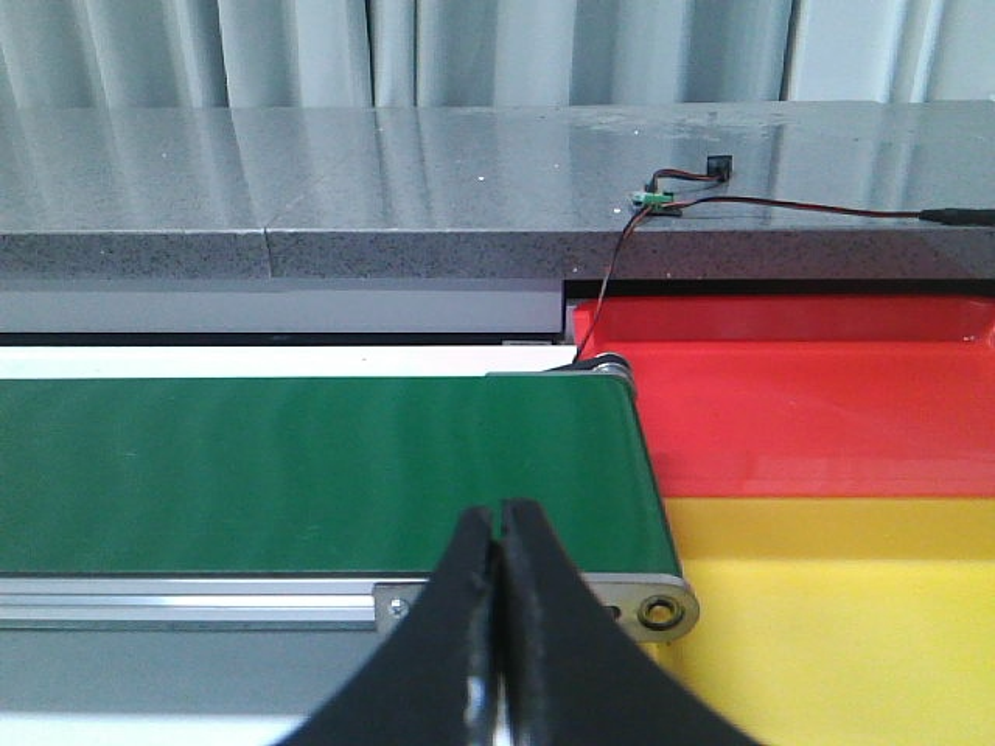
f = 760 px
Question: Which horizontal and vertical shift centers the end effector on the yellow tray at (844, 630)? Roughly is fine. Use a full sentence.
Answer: In the plane at right angles to the fingers, the tool must move to align with the yellow tray at (844, 630) by 0.15 metres right and 0.16 metres down.

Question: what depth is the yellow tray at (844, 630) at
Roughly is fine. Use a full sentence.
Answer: The yellow tray at (844, 630) has a depth from the camera of 0.33 metres.

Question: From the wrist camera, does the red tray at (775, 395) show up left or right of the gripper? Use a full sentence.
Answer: To line up with the red tray at (775, 395), the gripper must shift right.

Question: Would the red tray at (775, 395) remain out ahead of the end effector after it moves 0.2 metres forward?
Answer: yep

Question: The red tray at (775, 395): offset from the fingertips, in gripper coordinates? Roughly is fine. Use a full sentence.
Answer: Move the gripper 0.18 metres right, 0.14 metres down and 0.38 metres forward.

